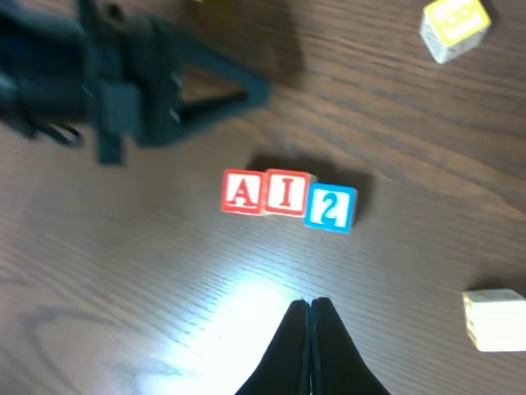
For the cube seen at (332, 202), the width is 3cm.
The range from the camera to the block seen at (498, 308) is 21cm.
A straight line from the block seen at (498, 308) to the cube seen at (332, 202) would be 12cm long.
